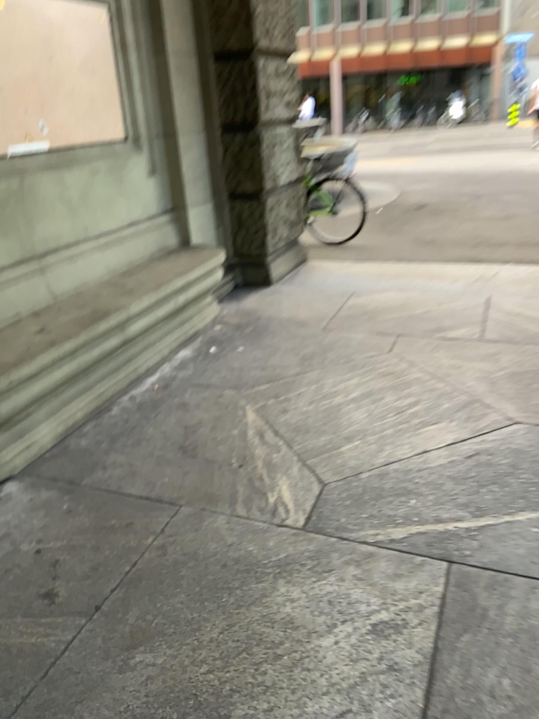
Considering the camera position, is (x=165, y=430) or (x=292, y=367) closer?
(x=165, y=430)

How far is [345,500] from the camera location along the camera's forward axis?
2264 mm

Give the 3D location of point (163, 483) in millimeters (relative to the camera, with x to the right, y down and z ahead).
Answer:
(-424, 529, 2420)

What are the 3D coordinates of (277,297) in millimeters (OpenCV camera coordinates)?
(73, -407, 4547)

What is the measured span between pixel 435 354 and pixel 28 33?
2.69 m

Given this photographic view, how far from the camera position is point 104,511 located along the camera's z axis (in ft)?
7.48

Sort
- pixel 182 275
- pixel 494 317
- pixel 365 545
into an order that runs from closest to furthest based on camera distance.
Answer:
pixel 365 545 < pixel 182 275 < pixel 494 317

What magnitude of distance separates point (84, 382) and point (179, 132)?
2142 millimetres

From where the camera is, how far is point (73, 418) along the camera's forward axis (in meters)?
2.90

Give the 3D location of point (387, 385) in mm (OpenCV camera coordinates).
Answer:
(614, 171, 3100)

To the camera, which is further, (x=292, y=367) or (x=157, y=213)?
(x=157, y=213)

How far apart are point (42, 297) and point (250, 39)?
103 inches

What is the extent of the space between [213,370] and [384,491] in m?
1.40

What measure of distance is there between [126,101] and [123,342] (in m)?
1.60

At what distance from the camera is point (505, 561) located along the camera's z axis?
1.91 m

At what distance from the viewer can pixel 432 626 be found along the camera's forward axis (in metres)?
1.70

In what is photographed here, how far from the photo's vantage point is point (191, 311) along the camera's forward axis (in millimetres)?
3828

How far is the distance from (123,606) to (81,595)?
0.51 ft

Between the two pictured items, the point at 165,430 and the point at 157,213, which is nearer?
the point at 165,430

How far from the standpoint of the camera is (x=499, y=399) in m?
2.88

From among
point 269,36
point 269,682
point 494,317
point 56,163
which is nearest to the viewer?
point 269,682

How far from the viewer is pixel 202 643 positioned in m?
1.70

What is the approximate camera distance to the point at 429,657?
161 centimetres
